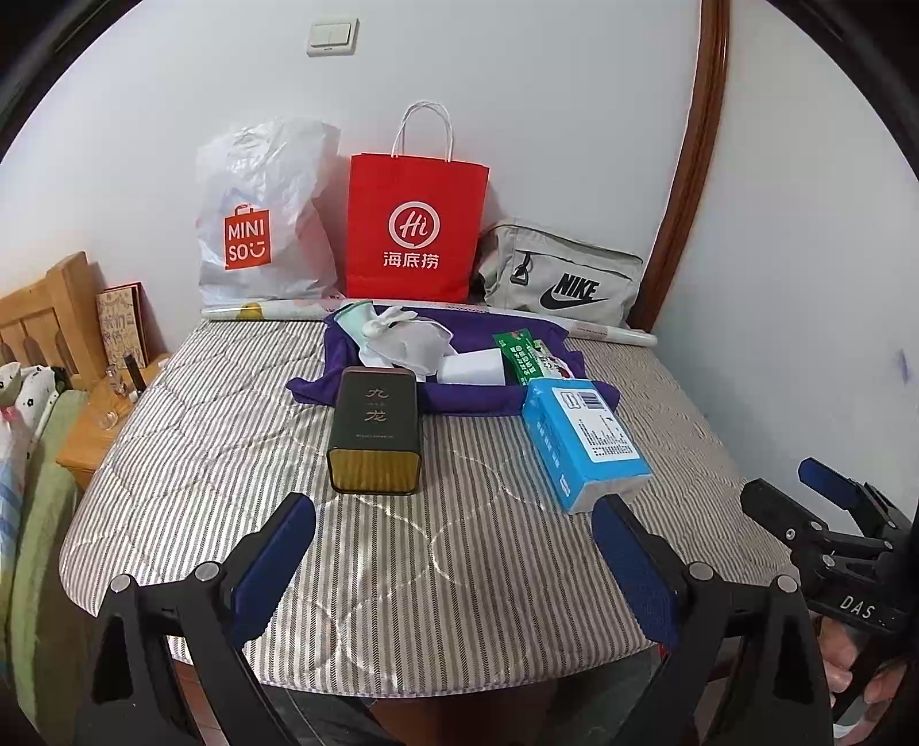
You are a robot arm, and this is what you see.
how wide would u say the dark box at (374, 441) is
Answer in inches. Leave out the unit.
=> 3.0
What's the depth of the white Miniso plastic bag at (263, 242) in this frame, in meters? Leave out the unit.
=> 0.451
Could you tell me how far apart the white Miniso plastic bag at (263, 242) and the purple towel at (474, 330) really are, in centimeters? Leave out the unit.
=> 37.3
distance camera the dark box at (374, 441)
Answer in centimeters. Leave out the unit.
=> 28.6
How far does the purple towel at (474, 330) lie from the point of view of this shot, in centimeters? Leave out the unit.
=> 56.9
